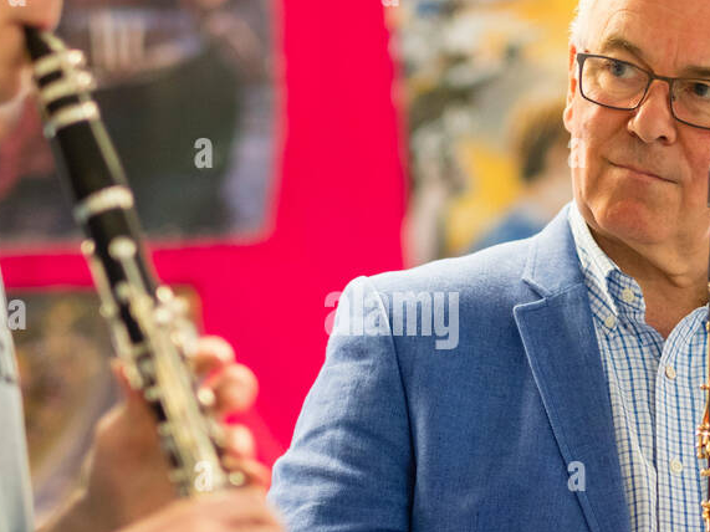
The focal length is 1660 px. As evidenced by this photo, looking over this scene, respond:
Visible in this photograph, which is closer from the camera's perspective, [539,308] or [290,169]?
[539,308]

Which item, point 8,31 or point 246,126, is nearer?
point 8,31

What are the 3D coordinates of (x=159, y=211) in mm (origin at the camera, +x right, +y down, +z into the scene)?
(-337, -93, 2895)

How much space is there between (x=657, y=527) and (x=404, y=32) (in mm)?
1493

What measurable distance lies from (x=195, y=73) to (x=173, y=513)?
5.65ft

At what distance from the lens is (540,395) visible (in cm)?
173

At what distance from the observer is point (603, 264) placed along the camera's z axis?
1.79 metres

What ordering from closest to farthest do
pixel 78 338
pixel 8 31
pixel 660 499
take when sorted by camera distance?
1. pixel 8 31
2. pixel 660 499
3. pixel 78 338

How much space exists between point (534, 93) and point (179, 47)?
63 cm

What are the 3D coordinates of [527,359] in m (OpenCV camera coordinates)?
(0.18, 0.10, 1.75)

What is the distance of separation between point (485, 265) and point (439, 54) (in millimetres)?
1228

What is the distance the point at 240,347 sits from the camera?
9.78ft

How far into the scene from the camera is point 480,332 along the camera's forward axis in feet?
5.80

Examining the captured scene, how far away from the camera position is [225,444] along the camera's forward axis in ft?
4.42

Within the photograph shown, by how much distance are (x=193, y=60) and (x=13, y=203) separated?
397mm

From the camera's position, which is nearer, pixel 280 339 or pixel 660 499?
pixel 660 499

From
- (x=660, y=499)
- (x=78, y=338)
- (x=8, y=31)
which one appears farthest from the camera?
(x=78, y=338)

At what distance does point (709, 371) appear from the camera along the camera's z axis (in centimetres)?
165

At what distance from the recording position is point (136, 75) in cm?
287

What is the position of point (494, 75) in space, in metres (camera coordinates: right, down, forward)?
(0.25, -0.34, 2.98)

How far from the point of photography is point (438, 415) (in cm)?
171

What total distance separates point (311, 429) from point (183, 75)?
4.26 feet

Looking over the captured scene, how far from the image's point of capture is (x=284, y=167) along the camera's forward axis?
118 inches
